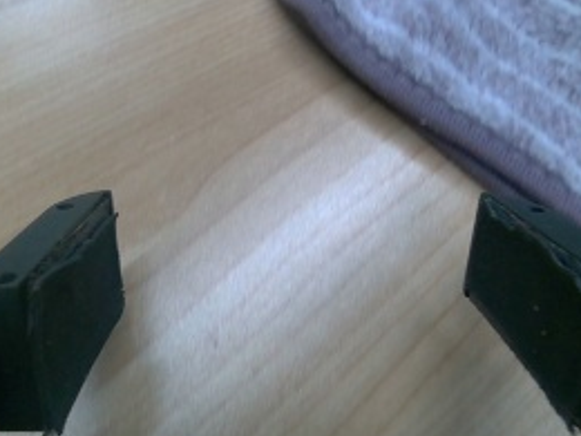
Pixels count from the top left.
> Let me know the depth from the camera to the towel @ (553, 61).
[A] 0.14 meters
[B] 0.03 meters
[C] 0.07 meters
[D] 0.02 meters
[A]
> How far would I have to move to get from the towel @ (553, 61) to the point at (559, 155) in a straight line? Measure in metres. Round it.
0.03 meters
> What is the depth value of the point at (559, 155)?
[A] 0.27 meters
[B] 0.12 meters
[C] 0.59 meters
[B]
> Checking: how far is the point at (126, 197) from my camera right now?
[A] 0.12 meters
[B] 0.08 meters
[A]
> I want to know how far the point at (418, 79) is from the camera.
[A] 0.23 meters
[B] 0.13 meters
[B]
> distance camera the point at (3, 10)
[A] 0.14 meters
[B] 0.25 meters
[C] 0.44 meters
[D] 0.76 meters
[A]
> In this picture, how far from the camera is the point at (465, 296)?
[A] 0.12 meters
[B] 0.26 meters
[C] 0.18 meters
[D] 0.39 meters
[A]
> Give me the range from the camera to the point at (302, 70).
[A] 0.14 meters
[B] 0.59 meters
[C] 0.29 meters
[A]
